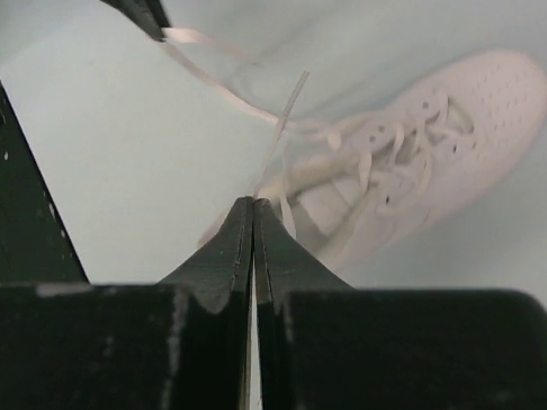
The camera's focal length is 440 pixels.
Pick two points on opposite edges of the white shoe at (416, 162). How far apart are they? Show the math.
Actual size ≈ 9.0 cm
Edges: (388, 107), (444, 217)
Apparent size = √((444 - 388)² + (217 - 107)²) = 123 px
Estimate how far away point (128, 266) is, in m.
0.396
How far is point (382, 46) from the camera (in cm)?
38.4
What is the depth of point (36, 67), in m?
0.451
